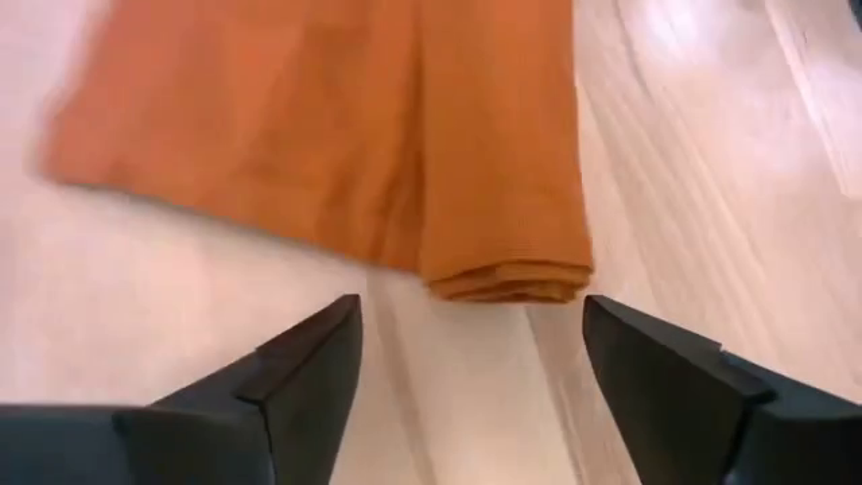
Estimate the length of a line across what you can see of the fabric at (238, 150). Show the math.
True size ≈ 15.2 cm
Opposite edges: (49, 150), (575, 150)
Apparent size = 575 − 49 = 526 px
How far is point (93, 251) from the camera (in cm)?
12.2
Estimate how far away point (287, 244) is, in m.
0.132
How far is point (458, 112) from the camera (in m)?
0.124
